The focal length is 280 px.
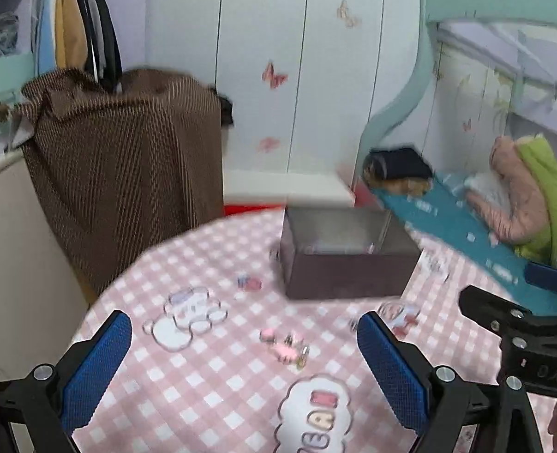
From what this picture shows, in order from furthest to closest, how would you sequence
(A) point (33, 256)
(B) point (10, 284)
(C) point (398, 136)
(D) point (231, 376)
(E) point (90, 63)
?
(C) point (398, 136) → (E) point (90, 63) → (A) point (33, 256) → (B) point (10, 284) → (D) point (231, 376)

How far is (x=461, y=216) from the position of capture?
119.3 centimetres

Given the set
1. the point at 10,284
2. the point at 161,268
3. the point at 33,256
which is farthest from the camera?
the point at 33,256

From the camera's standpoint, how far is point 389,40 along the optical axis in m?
1.15

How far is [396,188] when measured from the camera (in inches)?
49.89

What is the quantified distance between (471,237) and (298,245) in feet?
3.77

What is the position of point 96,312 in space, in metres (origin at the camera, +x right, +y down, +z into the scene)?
(-0.185, 0.089, 0.238)

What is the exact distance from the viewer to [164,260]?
1.064 ft

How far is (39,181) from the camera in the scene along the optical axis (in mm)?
592

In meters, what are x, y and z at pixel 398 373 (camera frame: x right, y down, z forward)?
(0.040, 0.046, 0.077)

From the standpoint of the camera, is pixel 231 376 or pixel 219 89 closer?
pixel 231 376

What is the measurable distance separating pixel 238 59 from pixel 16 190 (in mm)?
1079

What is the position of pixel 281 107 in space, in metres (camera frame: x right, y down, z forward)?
(0.027, -0.581, 1.311)

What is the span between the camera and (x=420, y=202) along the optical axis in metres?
1.24

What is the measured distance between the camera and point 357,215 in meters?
0.35

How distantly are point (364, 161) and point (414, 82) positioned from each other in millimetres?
541

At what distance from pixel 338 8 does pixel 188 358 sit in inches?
58.73

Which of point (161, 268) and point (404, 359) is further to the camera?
point (161, 268)

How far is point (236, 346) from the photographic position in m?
0.24

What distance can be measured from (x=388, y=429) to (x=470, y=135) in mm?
1873

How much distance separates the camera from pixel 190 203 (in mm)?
675

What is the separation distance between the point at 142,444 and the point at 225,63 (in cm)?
138.3

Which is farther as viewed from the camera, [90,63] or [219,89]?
[219,89]
